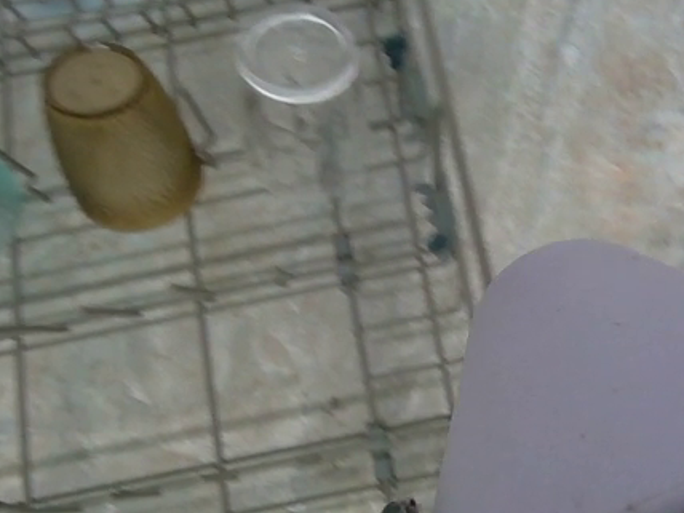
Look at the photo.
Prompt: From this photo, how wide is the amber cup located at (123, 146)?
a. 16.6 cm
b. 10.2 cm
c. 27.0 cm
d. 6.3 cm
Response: d.

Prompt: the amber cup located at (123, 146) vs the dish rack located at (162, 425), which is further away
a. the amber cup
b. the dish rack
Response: b.

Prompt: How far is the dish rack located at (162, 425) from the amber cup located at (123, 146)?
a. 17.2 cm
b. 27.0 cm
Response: a.

